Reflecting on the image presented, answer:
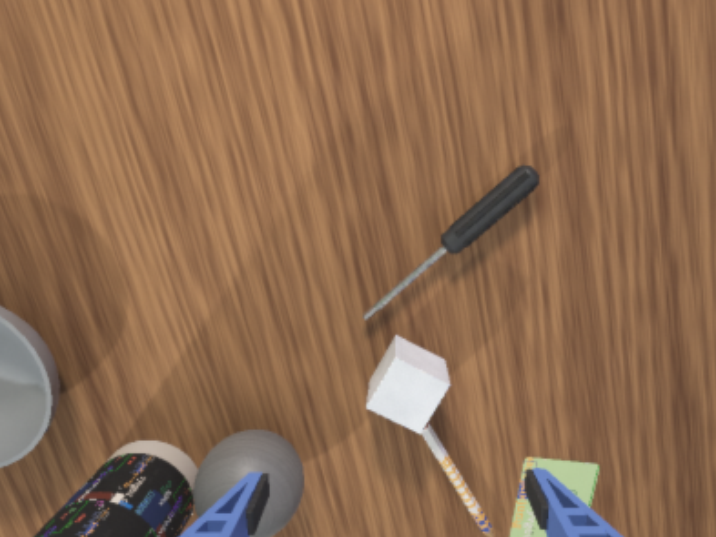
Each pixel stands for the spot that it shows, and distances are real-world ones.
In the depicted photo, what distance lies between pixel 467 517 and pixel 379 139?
0.273 m

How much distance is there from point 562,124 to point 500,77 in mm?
46

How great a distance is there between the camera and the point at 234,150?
0.966ft

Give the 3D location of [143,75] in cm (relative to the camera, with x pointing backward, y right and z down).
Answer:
(-29.0, -12.3, -11.2)

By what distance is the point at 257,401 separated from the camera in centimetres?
33.1

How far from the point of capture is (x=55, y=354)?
33.5 centimetres

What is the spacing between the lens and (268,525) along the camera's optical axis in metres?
0.281

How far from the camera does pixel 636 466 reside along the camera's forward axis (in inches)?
12.56

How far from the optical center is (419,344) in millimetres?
312

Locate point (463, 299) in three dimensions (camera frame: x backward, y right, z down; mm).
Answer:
(-303, 69, 20)

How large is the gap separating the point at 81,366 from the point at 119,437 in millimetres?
56

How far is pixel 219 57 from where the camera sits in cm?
28.3

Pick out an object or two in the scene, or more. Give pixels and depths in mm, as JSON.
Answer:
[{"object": "pencil", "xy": [458, 481], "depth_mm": 324}, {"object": "screwdriver", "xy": [472, 224], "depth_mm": 275}, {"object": "cube", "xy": [409, 385], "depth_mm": 279}, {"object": "card", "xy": [523, 523], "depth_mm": 336}, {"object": "ball", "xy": [254, 459], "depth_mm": 286}]

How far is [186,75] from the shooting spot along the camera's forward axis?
0.287 m

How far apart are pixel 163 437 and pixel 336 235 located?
0.189 meters
